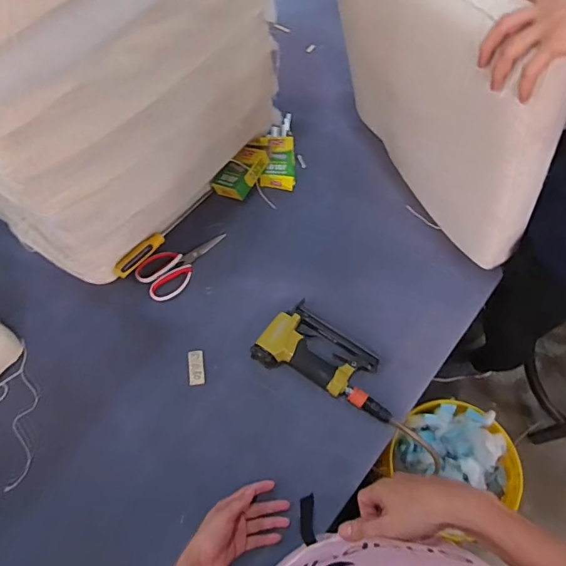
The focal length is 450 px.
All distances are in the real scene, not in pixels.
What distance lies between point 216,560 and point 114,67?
0.69 meters

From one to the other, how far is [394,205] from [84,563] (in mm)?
850

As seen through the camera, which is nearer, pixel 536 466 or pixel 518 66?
pixel 518 66

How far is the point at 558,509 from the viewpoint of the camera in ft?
4.67

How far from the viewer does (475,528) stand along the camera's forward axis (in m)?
0.42

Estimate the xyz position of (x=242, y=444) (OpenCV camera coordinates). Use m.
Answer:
(-0.068, 0.272, 0.763)

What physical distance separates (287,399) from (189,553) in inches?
10.62

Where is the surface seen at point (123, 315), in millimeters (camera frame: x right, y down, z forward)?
(-291, 60, 827)

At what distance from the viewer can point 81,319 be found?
0.83 metres

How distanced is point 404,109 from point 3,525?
0.94 meters

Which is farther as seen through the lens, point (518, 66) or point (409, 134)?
point (409, 134)

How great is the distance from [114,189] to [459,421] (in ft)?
3.23

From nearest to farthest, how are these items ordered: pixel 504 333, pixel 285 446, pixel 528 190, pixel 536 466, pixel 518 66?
pixel 518 66
pixel 528 190
pixel 285 446
pixel 504 333
pixel 536 466

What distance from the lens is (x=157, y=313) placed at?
837 mm

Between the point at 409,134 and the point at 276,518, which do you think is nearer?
the point at 276,518

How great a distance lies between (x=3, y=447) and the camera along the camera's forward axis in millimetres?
735

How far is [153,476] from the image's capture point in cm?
74.6

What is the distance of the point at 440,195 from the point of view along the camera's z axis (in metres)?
0.87

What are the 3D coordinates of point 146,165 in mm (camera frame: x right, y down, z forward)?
(-217, -187, 725)

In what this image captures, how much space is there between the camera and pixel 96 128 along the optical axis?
62.0cm

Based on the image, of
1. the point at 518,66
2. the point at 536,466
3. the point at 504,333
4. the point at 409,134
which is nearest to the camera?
the point at 518,66

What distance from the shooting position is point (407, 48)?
679mm

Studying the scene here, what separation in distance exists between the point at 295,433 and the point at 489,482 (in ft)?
2.16
